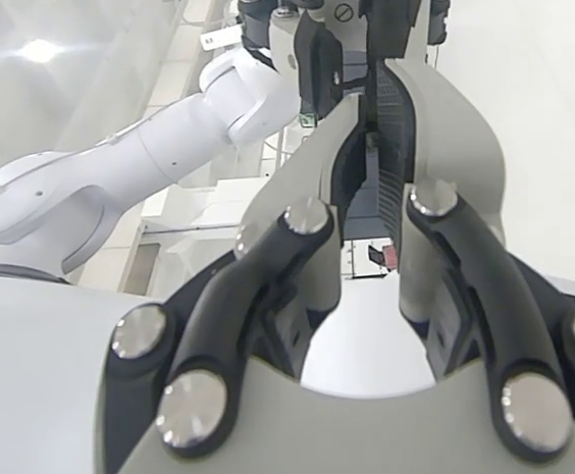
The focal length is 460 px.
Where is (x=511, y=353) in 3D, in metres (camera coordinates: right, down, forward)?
(0.032, 0.016, 0.068)

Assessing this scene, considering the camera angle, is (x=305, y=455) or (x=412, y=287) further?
(x=412, y=287)

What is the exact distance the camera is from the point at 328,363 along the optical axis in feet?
1.333

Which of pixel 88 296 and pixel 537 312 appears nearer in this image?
pixel 537 312

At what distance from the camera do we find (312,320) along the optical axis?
0.101 meters

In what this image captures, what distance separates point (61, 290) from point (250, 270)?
438 mm

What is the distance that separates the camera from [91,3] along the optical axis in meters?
5.520

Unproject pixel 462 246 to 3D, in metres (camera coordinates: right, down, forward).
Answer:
(0.030, 0.002, 0.079)

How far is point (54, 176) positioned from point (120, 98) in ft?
20.308

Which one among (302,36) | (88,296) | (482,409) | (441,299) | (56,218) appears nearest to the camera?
(482,409)

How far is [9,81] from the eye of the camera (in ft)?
16.420

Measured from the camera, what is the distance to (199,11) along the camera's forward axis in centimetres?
656.6

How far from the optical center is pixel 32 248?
0.571 metres

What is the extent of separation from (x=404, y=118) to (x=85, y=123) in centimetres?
641.9

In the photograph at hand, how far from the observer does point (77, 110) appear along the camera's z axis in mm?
5765

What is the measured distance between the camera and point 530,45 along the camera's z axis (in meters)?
1.765

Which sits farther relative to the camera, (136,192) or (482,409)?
(136,192)

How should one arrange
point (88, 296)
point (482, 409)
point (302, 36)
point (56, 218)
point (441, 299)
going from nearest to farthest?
point (482, 409) → point (441, 299) → point (302, 36) → point (88, 296) → point (56, 218)

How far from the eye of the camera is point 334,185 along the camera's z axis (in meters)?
0.104

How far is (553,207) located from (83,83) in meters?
5.613

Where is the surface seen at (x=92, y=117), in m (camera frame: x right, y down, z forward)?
(-2.366, -1.511, 5.916)

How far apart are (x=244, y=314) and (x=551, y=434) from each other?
4.5 centimetres
